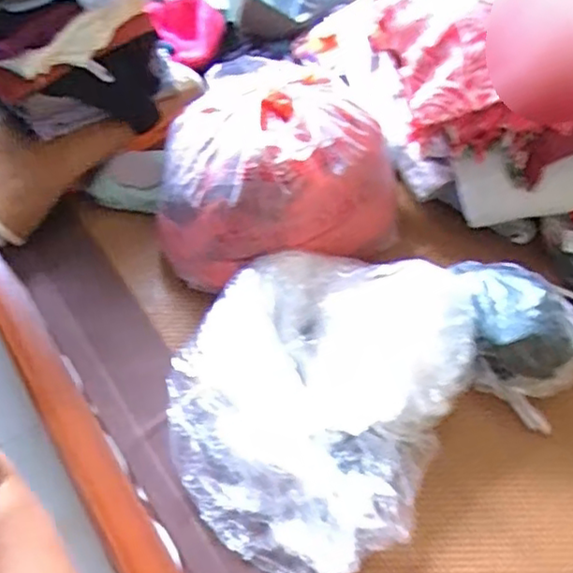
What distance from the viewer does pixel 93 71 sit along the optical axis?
1101 millimetres

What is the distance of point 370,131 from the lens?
3.386ft

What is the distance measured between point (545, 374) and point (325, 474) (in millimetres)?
348

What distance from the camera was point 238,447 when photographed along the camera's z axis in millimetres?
872

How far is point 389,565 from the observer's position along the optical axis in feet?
2.693

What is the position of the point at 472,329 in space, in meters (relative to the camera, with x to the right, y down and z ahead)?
(0.264, 0.060, 0.913)

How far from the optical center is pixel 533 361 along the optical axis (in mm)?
911

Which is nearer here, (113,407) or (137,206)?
(113,407)

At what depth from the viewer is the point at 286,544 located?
0.816m

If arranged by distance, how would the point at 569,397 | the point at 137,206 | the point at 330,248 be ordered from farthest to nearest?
the point at 137,206, the point at 330,248, the point at 569,397

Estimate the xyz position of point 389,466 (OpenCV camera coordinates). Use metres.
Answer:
(0.137, 0.239, 0.864)

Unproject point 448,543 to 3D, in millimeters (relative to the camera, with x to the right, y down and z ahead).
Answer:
(211, 333, 846)

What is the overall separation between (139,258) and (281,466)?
47.6 centimetres

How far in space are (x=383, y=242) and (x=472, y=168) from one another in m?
0.195

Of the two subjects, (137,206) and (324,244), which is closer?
(324,244)

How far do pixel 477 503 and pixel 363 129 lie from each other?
0.582 metres

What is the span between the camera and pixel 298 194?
94.9 centimetres

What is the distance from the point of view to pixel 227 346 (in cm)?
90.4

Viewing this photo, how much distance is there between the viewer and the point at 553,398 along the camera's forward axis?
0.933m

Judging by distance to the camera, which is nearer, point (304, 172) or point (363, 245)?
point (304, 172)

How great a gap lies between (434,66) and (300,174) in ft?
0.952

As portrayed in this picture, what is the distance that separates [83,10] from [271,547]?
928 millimetres

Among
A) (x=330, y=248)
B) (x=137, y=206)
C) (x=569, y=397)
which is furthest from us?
(x=137, y=206)
